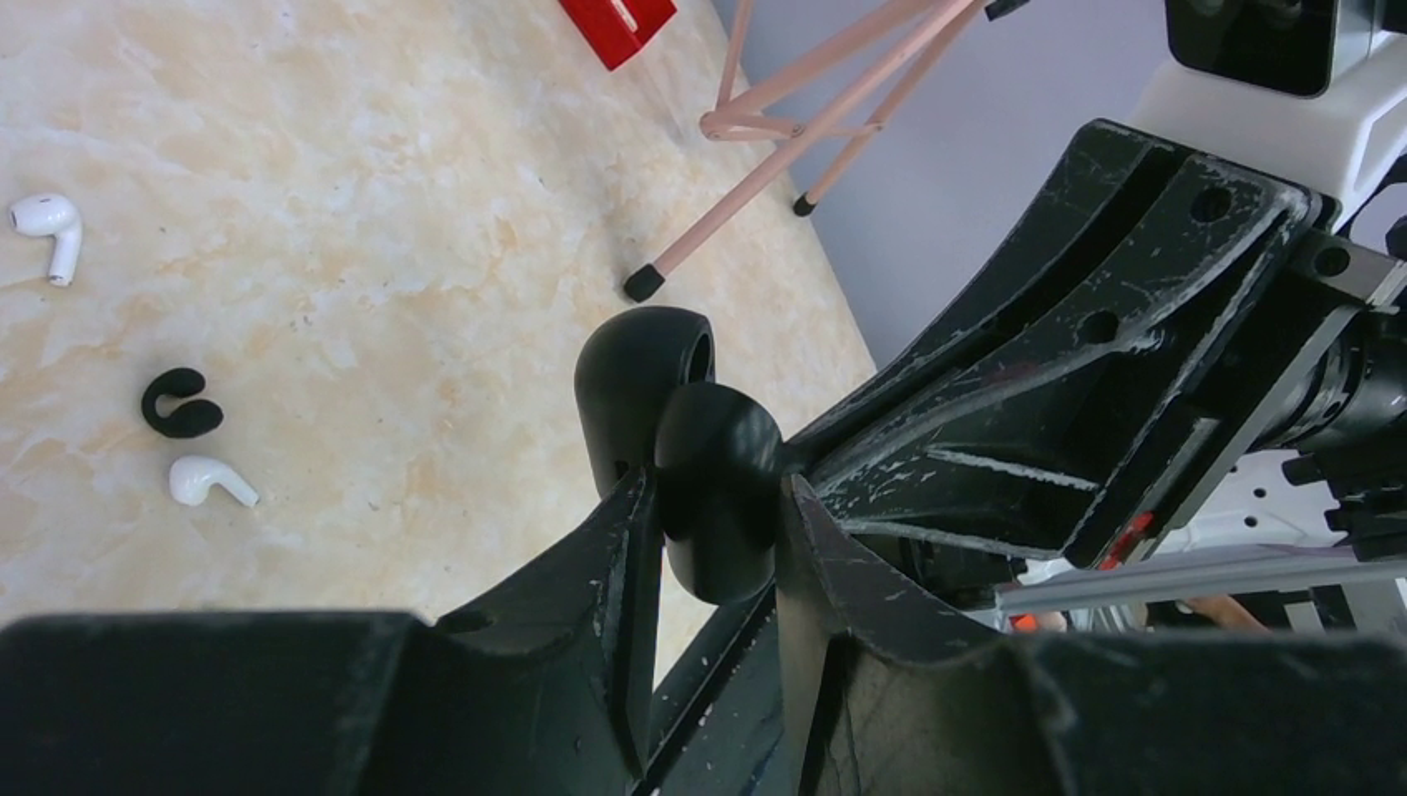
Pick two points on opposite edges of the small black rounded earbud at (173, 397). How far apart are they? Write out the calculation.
True span ≈ 2.7 cm
Edges: (161, 375), (195, 437)
Span in pixels = √((195 − 161)² + (437 − 375)²) = 71 px
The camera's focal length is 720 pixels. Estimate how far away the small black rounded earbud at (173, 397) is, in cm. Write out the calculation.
Depth = focal length × true span / span in pixels = 720 × 2.7 / 71 = 27.4 cm
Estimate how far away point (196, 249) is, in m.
0.29
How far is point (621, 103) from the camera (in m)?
0.56
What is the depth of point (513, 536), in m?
0.38
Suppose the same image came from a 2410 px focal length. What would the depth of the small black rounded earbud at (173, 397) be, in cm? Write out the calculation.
Depth = focal length × true span / span in pixels = 2410 × 2.7 / 71 = 91.6 cm
